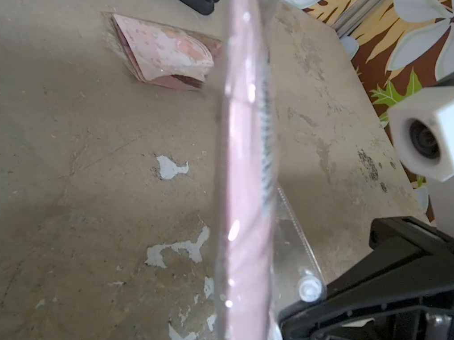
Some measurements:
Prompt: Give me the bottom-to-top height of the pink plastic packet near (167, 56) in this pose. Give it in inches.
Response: 0.7 inches

